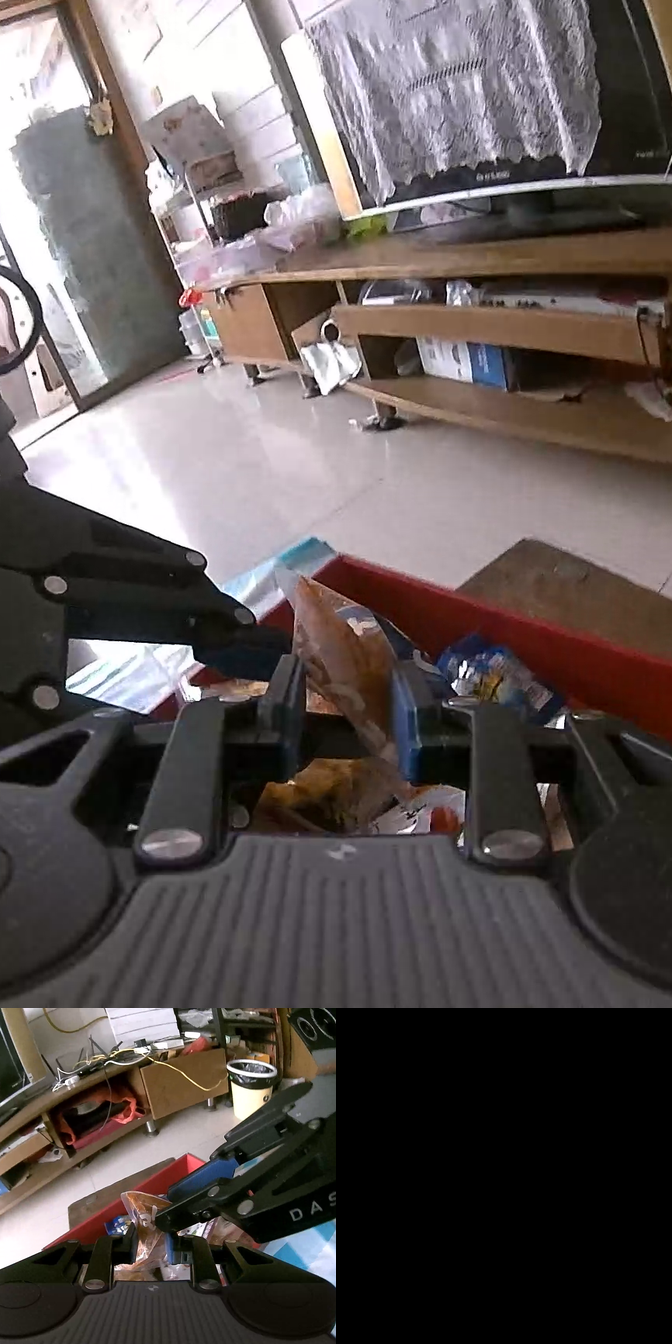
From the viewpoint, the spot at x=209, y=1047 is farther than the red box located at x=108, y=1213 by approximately 442 mm.
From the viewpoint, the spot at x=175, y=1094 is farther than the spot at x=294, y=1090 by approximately 666 mm.
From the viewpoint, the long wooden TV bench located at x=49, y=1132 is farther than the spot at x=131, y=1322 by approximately 584 mm.
